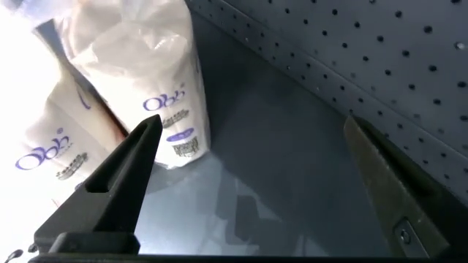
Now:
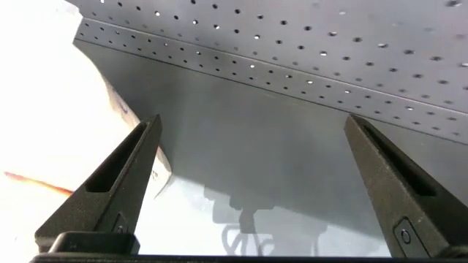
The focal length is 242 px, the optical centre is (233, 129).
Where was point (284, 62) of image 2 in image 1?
[363, 82]
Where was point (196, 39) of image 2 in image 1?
[280, 30]
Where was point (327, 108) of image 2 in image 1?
hidden
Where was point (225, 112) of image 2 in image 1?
[279, 110]
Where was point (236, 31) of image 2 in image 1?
[325, 32]
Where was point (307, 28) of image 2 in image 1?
[406, 52]
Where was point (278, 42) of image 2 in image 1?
[366, 57]
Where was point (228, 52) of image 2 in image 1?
[307, 51]
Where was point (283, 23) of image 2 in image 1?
[380, 38]
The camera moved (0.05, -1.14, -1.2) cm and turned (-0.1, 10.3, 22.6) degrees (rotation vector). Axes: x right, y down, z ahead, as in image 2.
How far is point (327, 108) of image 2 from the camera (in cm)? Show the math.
In image 1: hidden, so can't triangulate
Depth ≈ 33.0 cm
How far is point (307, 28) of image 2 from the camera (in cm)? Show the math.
In image 1: (406, 52)
Lens distortion: small
With the camera's turn undone = (406, 52) rotated by (0.1, -10.3, -22.6) degrees = (311, 11)
Disparity in y = 11 - 28 = -17 px
Pixels from centre = 11 - 129 = -118 px
Depth = (focal length · move down - pixels from centre · move ahead) / disparity = (242 · (-1.14) - (-118) · (-1.2)) / (-17) = (-275.88 - 141.6) / (-17) = -417.48 / (-17) = 24.6 cm
